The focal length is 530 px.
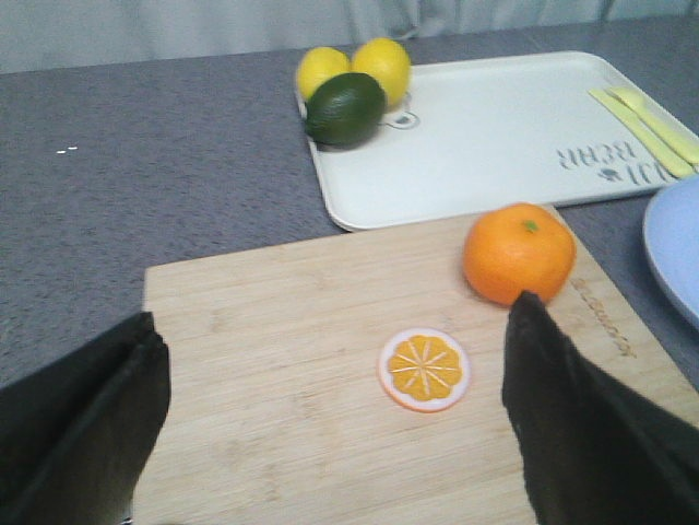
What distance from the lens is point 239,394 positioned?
323 mm

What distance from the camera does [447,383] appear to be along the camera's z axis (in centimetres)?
32.8

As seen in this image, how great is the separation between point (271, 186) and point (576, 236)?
0.266 meters

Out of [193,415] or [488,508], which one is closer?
[488,508]

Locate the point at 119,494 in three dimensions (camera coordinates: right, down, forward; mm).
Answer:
(-38, 42, 88)

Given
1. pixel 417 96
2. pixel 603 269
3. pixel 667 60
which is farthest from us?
pixel 667 60

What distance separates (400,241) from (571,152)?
222 mm

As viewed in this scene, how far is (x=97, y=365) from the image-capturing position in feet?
0.270

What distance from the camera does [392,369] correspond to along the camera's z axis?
1.095 feet

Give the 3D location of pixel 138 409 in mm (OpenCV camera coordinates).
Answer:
(-36, 29, 93)

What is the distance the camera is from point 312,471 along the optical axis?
29.1 centimetres

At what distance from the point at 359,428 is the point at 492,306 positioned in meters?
0.130

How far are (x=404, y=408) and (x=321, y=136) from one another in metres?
0.279

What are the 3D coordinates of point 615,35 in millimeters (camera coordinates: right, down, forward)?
(361, -275, 735)

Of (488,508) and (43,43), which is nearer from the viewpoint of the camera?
(488,508)

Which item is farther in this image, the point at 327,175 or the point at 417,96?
the point at 417,96

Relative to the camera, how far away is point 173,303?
1.213 feet

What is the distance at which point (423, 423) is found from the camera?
12.30 inches

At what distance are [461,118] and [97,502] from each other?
542 millimetres

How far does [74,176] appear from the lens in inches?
19.35

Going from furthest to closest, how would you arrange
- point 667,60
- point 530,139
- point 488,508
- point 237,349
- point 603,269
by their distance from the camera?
1. point 667,60
2. point 530,139
3. point 603,269
4. point 237,349
5. point 488,508

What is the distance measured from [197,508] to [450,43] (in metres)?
0.635

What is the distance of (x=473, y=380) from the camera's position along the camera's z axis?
33.4 cm
